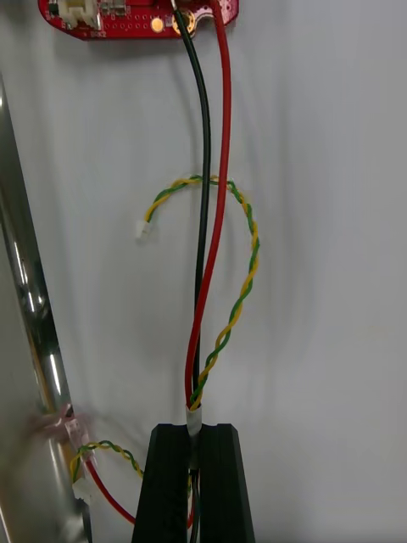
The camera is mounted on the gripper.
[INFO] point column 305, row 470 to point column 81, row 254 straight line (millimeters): 121
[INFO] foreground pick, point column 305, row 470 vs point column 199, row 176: point column 199, row 176
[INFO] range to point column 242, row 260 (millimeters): 111
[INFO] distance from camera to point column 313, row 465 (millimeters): 132
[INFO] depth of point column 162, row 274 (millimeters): 114
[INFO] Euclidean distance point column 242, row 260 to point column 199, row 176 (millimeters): 30
